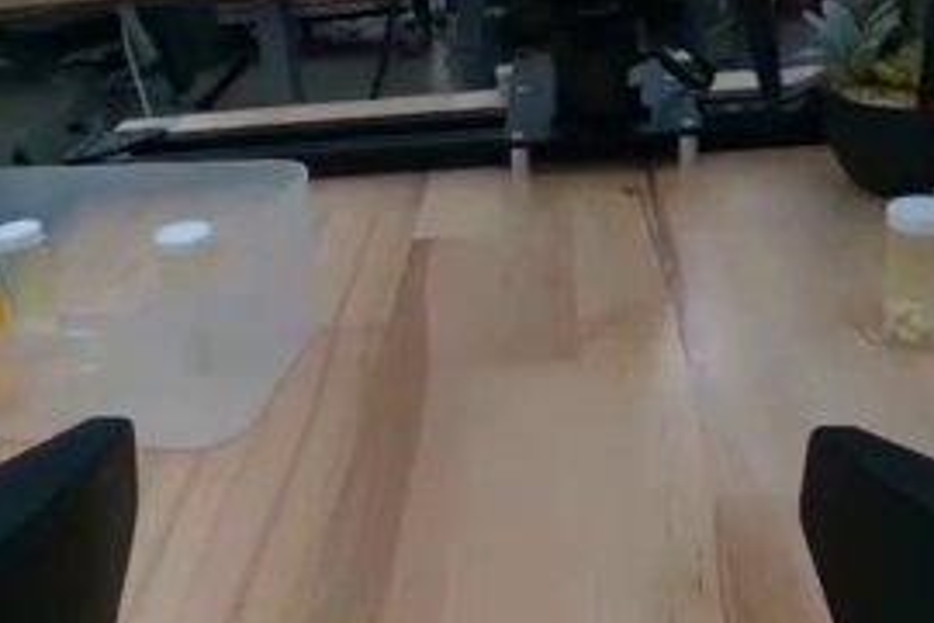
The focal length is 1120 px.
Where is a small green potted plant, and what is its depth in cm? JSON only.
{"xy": [911, 147], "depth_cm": 59.8}
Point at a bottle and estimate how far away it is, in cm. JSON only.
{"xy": [918, 216], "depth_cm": 45.7}
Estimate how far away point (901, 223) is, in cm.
46.1
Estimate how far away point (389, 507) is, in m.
0.419
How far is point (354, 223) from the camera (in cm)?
68.9
